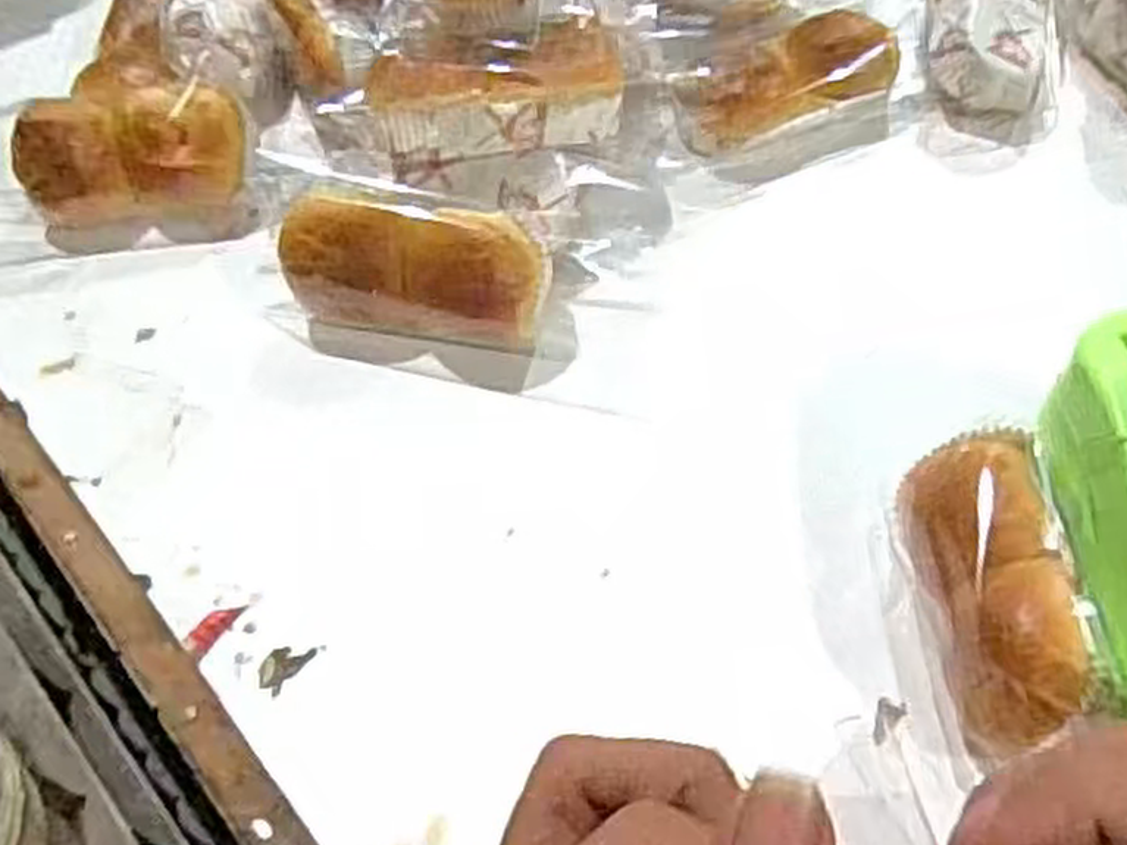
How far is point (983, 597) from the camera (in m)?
0.436
